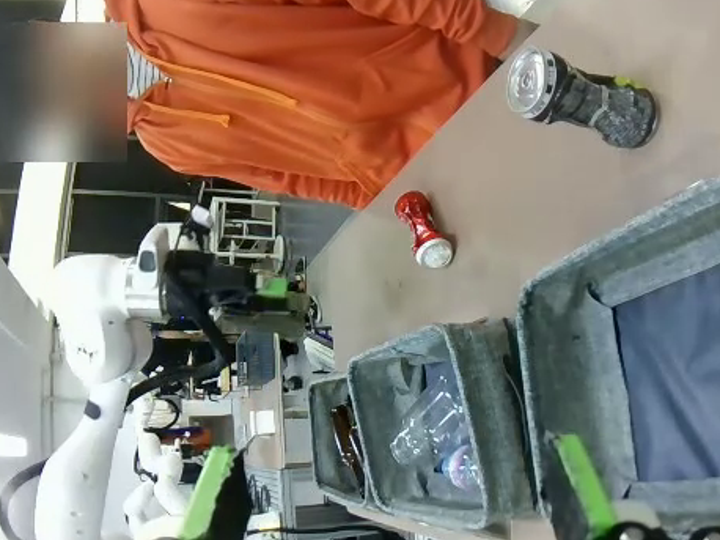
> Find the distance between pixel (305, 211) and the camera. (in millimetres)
4709 millimetres
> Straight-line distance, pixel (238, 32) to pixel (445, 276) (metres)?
0.469 metres
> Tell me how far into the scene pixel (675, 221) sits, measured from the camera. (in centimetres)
34.6 centimetres
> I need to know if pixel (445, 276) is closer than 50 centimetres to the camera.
no
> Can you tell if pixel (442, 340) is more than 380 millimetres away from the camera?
yes
